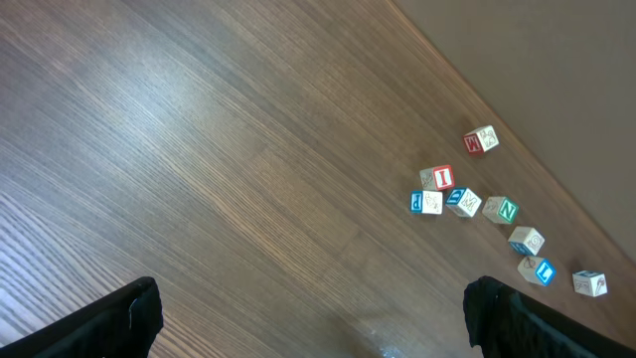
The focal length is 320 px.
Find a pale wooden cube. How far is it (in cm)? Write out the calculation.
Pixel: (590, 283)
Endpoints: (590, 270), (590, 295)
Apparent size = 295 - 270 = 25 px
Actual size ≈ 3.8 cm
Distance from the camera = focal length · actual size / apparent size = 320 · 3.8 / 25 = 48.6 cm
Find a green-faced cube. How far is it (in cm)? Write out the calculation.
Pixel: (500, 210)
Endpoints: (494, 222), (506, 197)
Apparent size = √((506 - 494)² + (222 - 197)²) = 28 px
Actual size ≈ 4.2 cm
Distance from the camera = focal length · actual size / apparent size = 320 · 4.2 / 28 = 48.0 cm
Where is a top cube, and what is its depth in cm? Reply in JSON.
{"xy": [480, 139], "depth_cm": 45.9}
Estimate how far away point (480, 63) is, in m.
0.464
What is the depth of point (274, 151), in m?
0.410
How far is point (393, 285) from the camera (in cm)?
43.9
